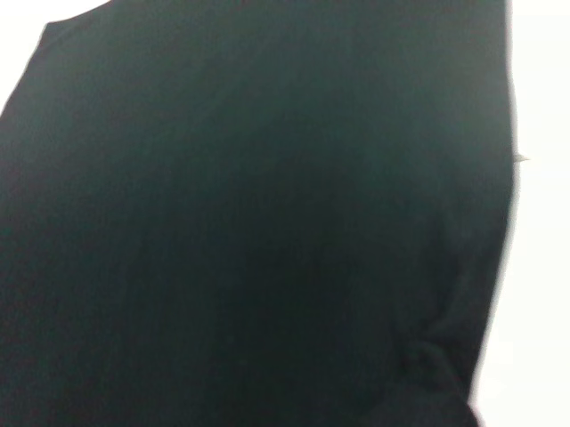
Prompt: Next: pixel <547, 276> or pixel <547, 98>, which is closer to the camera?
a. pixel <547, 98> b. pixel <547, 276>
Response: b. pixel <547, 276>

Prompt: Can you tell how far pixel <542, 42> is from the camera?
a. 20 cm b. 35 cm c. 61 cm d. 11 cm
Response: b. 35 cm

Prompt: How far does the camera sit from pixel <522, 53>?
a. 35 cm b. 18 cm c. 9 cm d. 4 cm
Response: a. 35 cm

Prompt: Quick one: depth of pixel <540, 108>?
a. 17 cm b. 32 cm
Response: b. 32 cm

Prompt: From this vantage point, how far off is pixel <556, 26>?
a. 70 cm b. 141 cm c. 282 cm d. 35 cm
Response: d. 35 cm

